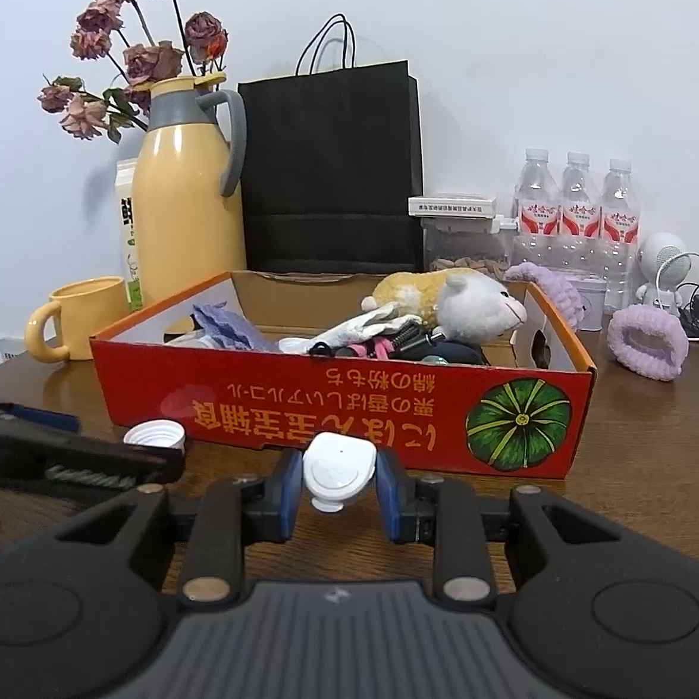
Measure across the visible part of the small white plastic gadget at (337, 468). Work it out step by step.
Actual span ≈ 2.8 cm
Edge pixels: (327, 513), (346, 435)
Apparent span = √((346 - 327)² + (513 - 435)²) = 80 px
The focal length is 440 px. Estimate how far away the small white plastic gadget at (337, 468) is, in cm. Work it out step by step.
Distance = focal length × actual span / apparent span = 440 × 2.8 / 80 = 15.4 cm
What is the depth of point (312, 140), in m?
0.543
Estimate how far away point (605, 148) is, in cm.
50.9
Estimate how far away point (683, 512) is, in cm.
18.8
